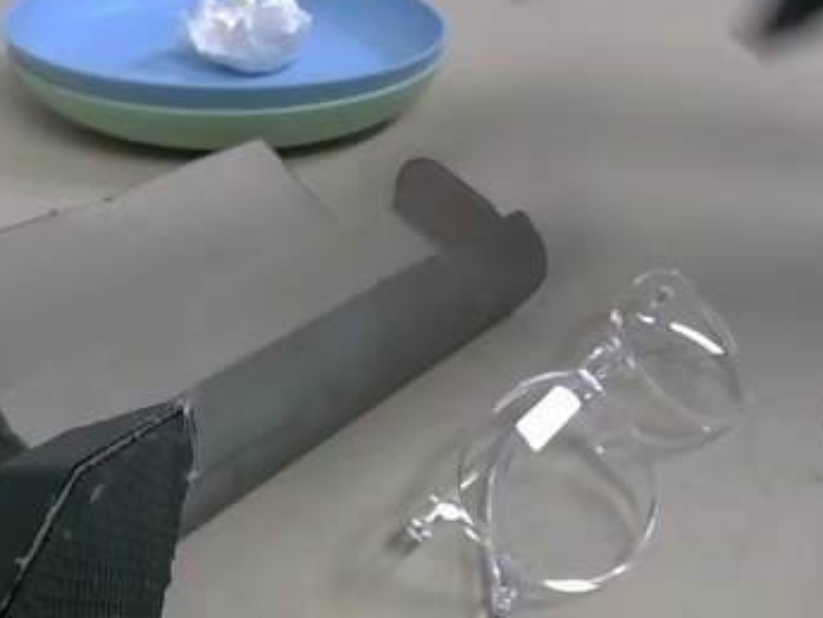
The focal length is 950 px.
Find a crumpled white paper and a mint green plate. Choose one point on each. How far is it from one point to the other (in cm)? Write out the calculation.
Crumpled white paper: pixel (249, 17), depth ≈ 43.3 cm
Mint green plate: pixel (199, 120), depth ≈ 37.0 cm
Difference in the image plane ≈ 6.4 cm
Depth difference = 43.3 − 37.0 = 6.3 cm
Total distance = √(difference in the image plane² + depth difference²) = √(6.4² + 6.3²) = 9.0 cm
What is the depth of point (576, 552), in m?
0.22
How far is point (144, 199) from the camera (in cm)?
32.7
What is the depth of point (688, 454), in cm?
25.4
